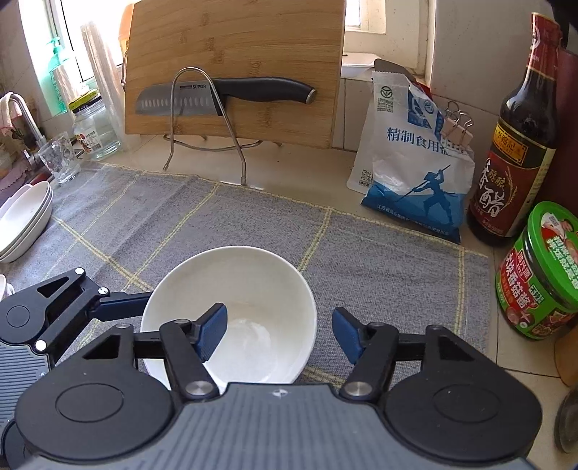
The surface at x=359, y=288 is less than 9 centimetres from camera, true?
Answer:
no
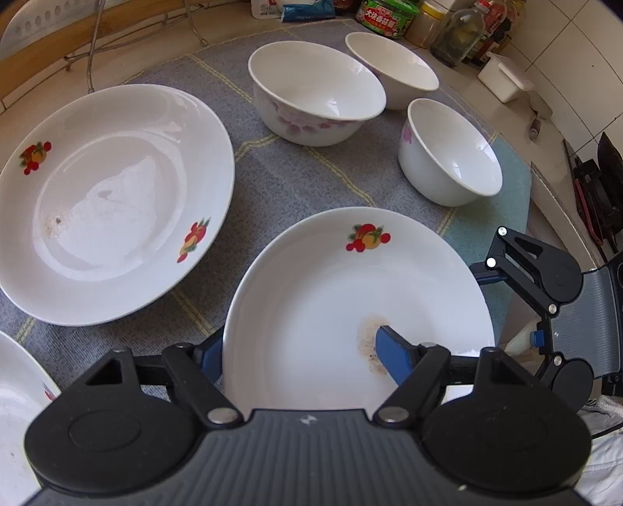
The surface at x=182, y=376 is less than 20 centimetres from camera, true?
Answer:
yes
